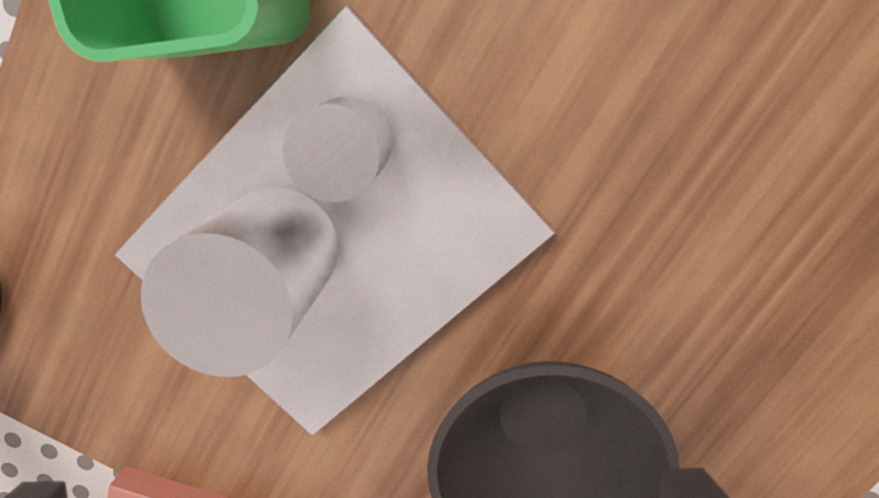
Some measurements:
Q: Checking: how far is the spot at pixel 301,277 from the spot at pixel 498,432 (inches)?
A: 5.1 in
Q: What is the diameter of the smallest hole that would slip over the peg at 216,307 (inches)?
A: 1.9 in
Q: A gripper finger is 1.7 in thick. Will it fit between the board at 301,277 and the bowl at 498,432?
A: no
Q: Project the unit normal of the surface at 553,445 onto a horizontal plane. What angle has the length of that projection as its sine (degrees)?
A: 0 degrees
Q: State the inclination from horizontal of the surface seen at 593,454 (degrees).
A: 53 degrees
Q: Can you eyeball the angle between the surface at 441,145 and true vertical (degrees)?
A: 90 degrees
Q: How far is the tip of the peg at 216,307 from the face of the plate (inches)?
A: 2.5 in
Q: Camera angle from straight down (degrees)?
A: 18 degrees
